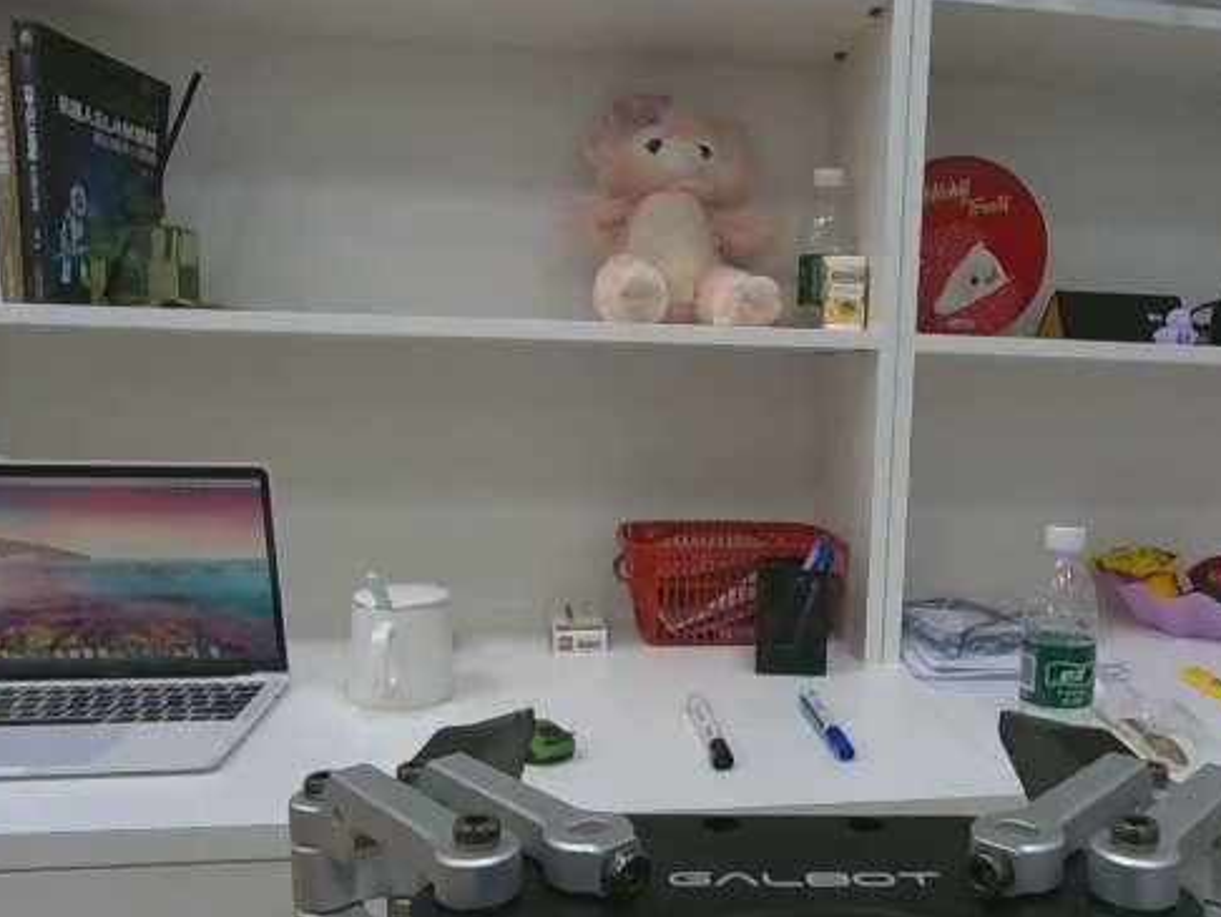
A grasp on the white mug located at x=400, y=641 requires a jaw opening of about 8.6 cm.
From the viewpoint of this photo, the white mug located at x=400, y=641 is 84.0 cm away.
